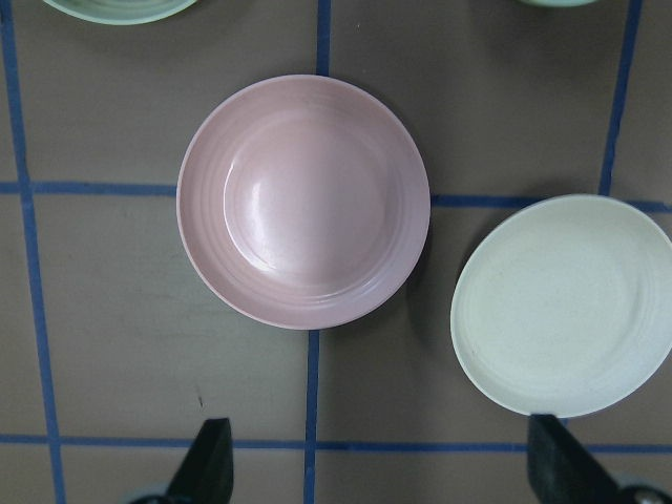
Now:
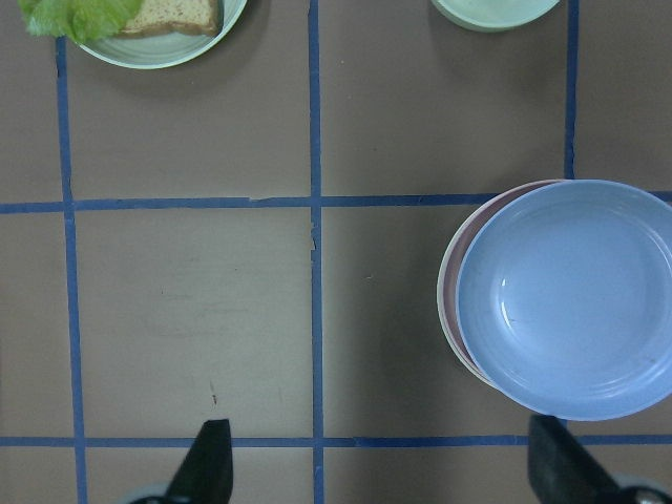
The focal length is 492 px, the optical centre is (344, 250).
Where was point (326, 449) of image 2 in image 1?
[318, 452]
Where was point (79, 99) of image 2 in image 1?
[30, 57]
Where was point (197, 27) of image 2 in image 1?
out of view
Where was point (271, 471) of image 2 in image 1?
[260, 472]
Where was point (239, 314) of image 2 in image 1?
[229, 316]
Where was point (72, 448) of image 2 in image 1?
[47, 447]
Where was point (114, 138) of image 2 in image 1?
[77, 108]
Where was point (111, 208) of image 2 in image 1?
[77, 193]
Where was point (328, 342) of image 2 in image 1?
[325, 348]
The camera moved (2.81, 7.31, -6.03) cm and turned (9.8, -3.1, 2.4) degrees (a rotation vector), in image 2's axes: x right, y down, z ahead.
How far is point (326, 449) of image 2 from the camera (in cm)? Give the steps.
Match in image 1: (318, 452)
Lens distortion: small
Corrected for the turn = (318, 452) rotated by (-9.8, 3.1, -2.4) degrees = (355, 559)
Disparity in y = 559 - 449 = 110 px
Pixels from centre = 559 - 250 = 309 px
Depth = (focal length * move down - pixels from centre * move ahead) / disparity = (492 * 7.31 - 309 * (-6.03)) / 110 = (3596.52 - (-1863.27)) / 110 = 5459.79 / 110 = 49.6 cm
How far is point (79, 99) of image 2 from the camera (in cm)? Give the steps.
Match in image 1: (30, 57)
Lens distortion: small
Corrected for the turn = (30, 57) rotated by (-9.8, 3.1, -2.4) degrees = (74, 165)
Disparity in y = 165 - 99 = 66 px
Pixels from centre = 165 - 250 = -85 px
Depth = (focal length * move down - pixels from centre * move ahead) / disparity = (492 * 7.31 - (-85) * (-6.03)) / 66 = (3596.52 - 512.55) / 66 = 3083.97 / 66 = 46.7 cm
